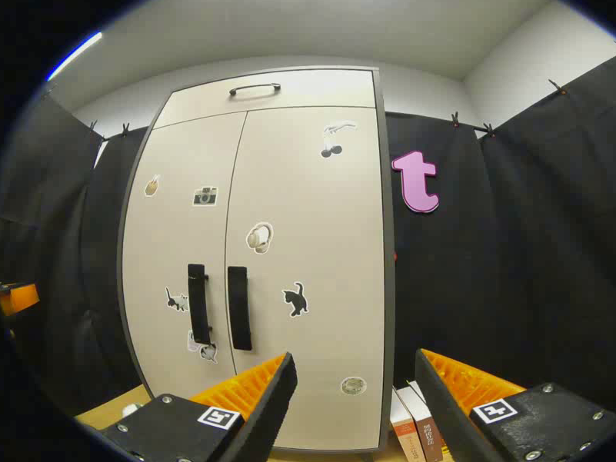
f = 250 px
Query: From the camera, how far is the black handle at pixel <254, 88> in millimetres? Digits only.
Result: 466
Query: In this picture, how far from the camera is the tall beige shoe cabinet at pixel <310, 213> in millimetres? Digits only.
Result: 390
Query: Checking: how far is pixel <275, 280> from my camera right now in millimetres? Digits only.
Result: 376
Query: camera to pixel <383, 119> distance pls
In millimetres, please. Digits only.
Result: 410
Query: How far is the tall beige shoe cabinet at pixel <310, 213> from the black handle at pixel <254, 88> in millimetres? Digits only.
Result: 368
Query: What's the range from the camera to pixel <168, 244> in millimetres? Digits only.
Result: 406
Query: Depth-wise, which is further back, pixel <429, 396> or pixel <427, 274>?
Result: pixel <427, 274>
